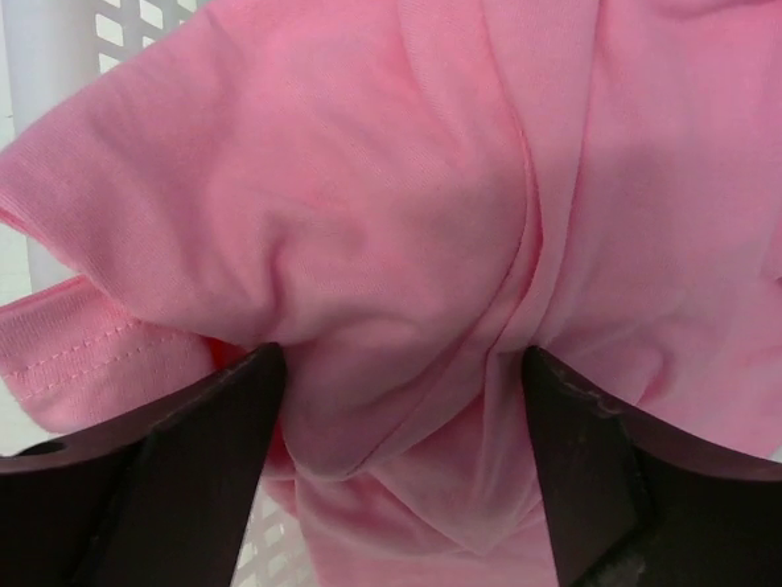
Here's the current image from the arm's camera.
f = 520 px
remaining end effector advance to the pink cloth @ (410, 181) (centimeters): 1.3
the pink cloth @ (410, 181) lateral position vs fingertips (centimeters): 0.3 right
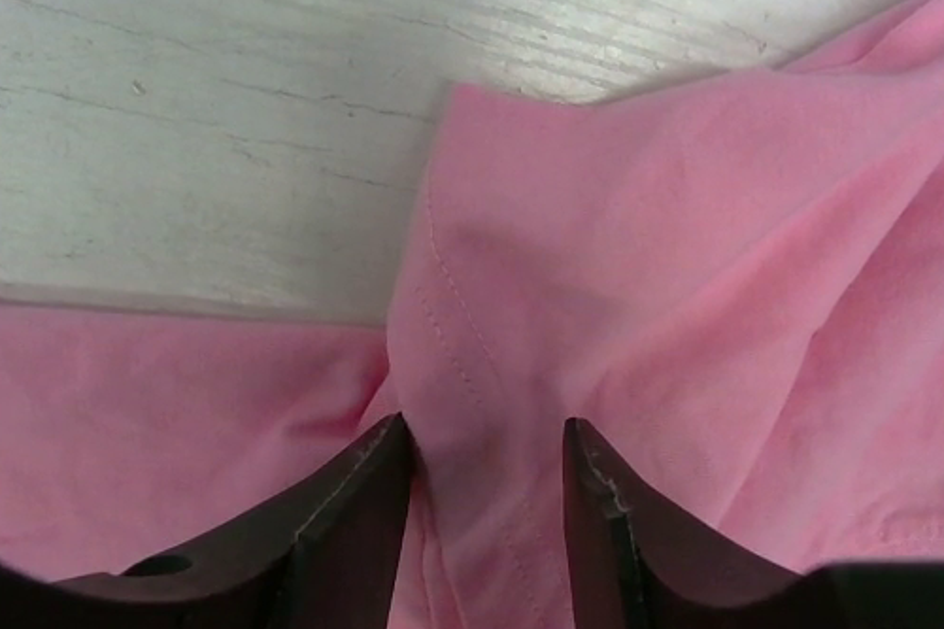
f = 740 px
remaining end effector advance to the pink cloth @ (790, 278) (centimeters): 3.0
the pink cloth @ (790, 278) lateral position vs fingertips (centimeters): 6.4 right
